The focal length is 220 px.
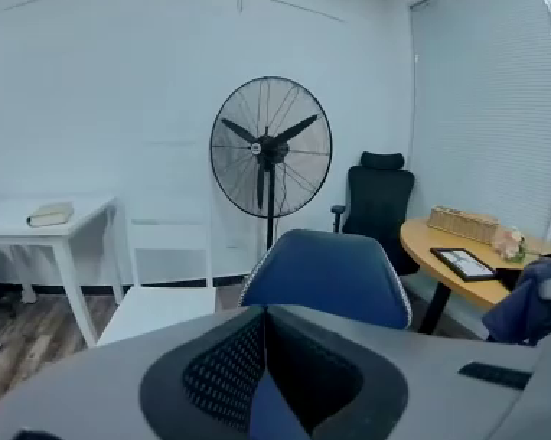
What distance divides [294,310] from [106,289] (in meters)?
1.76

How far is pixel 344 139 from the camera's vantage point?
1.58 meters

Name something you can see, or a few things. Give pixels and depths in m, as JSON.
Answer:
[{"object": "standing fan", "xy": [270, 149], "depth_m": 1.127}, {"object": "blue chair", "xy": [329, 273], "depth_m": 0.571}]

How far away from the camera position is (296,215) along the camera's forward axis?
64.58 inches

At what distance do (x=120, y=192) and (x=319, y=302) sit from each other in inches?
50.04

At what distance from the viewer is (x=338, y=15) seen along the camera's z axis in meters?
1.25

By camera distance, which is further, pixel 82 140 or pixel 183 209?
pixel 82 140

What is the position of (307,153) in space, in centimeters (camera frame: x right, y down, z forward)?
(16.5, -33.0, 104.8)

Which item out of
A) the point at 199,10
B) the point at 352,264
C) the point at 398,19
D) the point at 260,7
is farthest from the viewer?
the point at 398,19

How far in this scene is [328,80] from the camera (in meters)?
1.39

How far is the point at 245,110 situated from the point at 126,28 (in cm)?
94.1

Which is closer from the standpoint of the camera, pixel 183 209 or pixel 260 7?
pixel 183 209

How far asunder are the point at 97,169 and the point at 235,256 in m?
1.09

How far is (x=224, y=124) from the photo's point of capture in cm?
118.3

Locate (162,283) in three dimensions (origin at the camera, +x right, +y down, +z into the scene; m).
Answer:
(-0.794, 0.465, 1.408)

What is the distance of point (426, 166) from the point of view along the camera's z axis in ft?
4.74

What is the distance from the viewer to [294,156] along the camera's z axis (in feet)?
3.71

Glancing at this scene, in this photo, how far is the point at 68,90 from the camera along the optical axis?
0.83 metres
